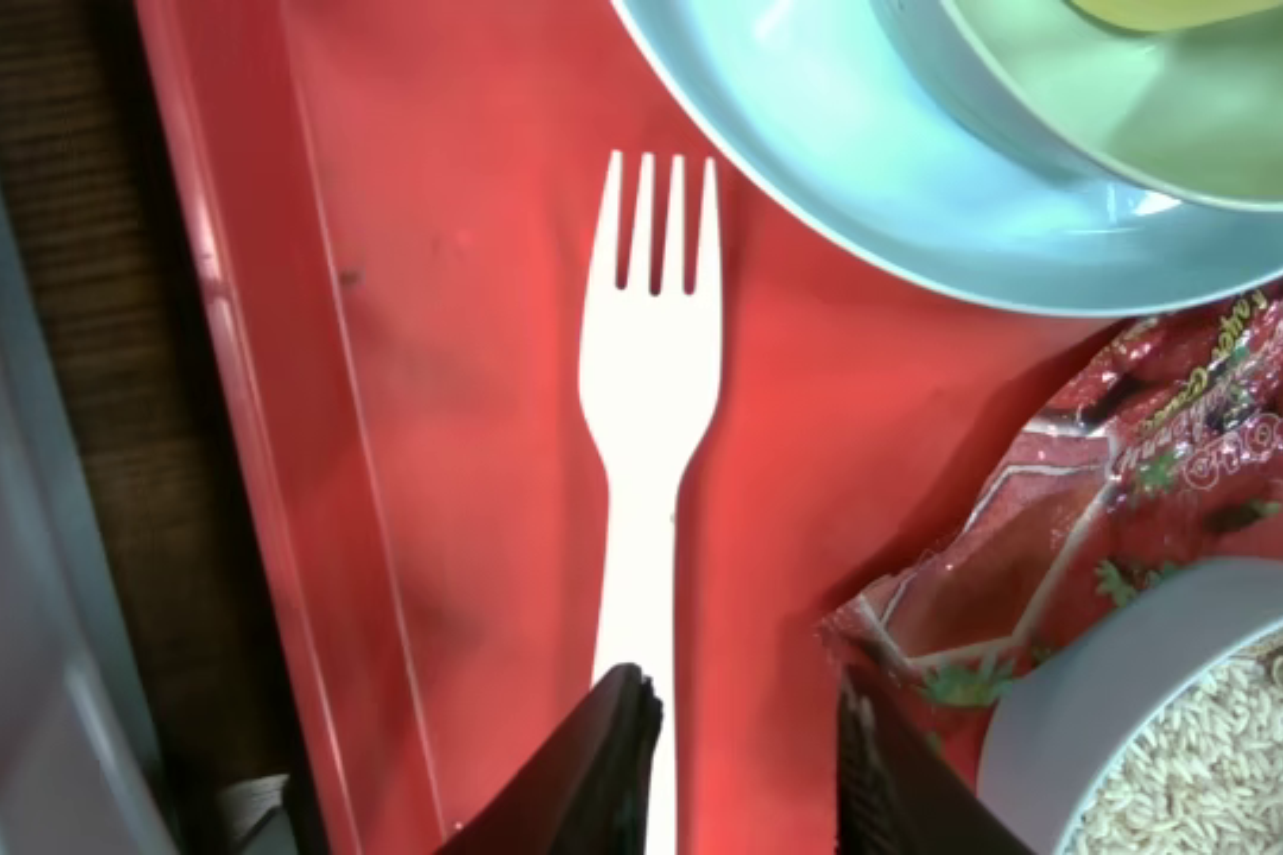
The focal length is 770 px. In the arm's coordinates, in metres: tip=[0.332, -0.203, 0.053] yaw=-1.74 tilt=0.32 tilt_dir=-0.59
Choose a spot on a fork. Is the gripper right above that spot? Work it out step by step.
Fork: at (659, 428)
Where the gripper would land: (702, 551)
Error right in the picture ≈ -0.008 m
Error up in the picture ≈ 0.026 m
Picture right, in the arm's axes = (cos(yaw), sin(yaw)) = (cos(-1.74), sin(-1.74)) = (-0.168, -0.986)
Picture up, in the arm's axes = (-sin(yaw), cos(yaw)) = (0.986, -0.168)
Move = error right × picture right + error up × picture up = -0.008 × (-0.168, -0.986) + 0.026 × (0.986, -0.168) = (0.027, 0.004) m
Goal = tip + move = (0.332, -0.203) + (0.027, 0.004) = (0.359, -0.199) m
Length of the move = √(0.027² + 0.004²) = 0.027 m
Lined up (within 0.02 m)? 0.027 ≥ 0.02, so no
